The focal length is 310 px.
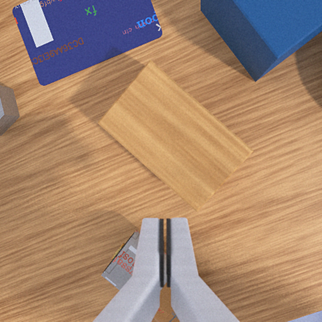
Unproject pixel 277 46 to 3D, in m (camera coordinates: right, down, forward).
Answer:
(0.050, -0.049, 0.134)

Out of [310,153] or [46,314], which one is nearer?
[310,153]

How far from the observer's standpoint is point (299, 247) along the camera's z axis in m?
0.192

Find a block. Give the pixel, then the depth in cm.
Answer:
(174,136), 16.3 cm

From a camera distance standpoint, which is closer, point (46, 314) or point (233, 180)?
point (233, 180)

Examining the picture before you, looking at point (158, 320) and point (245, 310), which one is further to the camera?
point (245, 310)

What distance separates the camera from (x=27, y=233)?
0.213 m

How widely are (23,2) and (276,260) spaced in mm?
230

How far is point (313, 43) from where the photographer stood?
0.601ft

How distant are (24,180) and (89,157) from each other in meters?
0.048

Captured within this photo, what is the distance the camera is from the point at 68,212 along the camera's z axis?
0.208 m

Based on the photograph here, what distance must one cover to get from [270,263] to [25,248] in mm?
162

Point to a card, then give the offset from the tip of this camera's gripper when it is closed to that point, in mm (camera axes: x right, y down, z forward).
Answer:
(81, 33), offset (-52, -109, 83)

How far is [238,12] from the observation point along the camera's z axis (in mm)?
139

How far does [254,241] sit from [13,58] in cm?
19.5

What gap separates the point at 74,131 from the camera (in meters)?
0.204

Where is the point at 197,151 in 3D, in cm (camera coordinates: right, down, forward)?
(1.9, -0.5, 16.2)

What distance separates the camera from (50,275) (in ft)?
0.697

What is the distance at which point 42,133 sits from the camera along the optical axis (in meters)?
0.207
